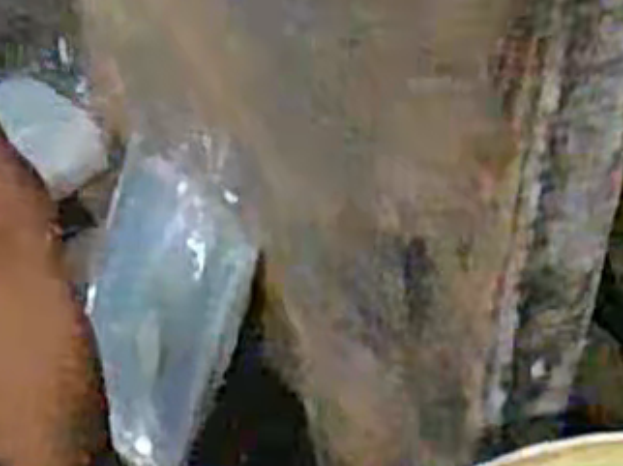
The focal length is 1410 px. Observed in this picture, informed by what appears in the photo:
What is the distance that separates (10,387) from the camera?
89.7cm

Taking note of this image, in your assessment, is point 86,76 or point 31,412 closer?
point 31,412

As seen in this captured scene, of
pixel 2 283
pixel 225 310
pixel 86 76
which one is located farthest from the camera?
pixel 86 76

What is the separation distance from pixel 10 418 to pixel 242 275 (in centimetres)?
21.0

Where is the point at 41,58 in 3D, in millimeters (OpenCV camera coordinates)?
(-259, -168, 1344)

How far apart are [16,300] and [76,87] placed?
0.472 m

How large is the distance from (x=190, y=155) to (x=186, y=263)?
82mm

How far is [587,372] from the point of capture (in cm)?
74.6

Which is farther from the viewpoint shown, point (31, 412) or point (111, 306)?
point (111, 306)

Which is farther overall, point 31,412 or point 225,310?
point 225,310

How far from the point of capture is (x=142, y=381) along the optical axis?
108.5 centimetres

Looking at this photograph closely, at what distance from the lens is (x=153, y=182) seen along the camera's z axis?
41.77 inches

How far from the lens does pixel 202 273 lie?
3.381 feet

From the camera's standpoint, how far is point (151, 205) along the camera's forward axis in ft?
3.498

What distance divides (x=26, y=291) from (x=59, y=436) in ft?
0.322

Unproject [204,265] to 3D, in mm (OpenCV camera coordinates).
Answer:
(-79, 24, 1028)

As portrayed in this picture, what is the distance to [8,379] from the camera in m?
0.896

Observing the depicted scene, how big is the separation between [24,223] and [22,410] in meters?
0.122

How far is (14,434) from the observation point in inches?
35.20

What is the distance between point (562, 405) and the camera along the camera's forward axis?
743 mm

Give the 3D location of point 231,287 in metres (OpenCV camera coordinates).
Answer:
(-0.059, 0.040, 1.026)

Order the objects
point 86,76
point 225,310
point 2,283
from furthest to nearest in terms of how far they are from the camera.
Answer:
point 86,76
point 225,310
point 2,283

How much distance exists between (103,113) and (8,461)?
462 millimetres
